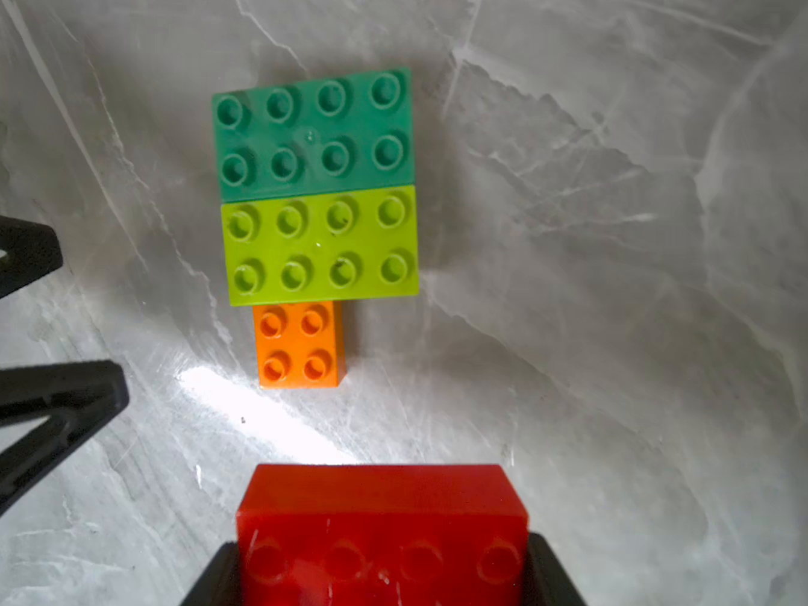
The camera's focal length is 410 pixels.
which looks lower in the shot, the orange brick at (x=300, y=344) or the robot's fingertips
the robot's fingertips

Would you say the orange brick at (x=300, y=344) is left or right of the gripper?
left

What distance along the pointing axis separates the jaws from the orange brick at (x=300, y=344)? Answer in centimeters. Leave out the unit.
7.5

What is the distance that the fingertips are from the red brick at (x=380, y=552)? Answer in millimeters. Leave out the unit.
13

